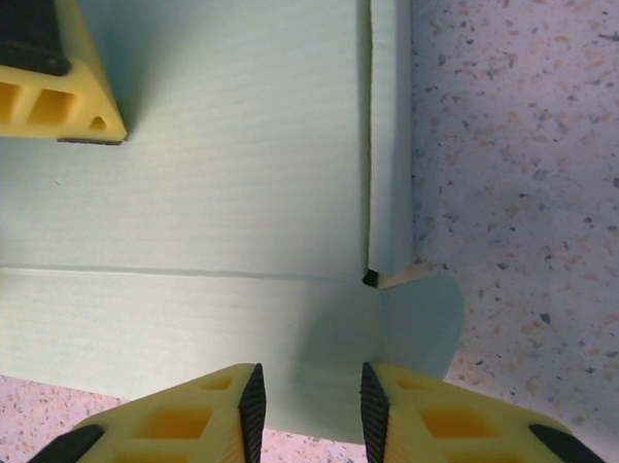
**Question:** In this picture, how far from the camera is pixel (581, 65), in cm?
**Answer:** 10.7cm

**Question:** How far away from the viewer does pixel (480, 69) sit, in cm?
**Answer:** 11.7cm

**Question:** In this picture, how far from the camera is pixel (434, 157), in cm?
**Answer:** 12.3cm

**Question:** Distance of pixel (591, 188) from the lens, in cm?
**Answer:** 10.7cm

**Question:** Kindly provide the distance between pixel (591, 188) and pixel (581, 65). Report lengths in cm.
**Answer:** 3.3cm

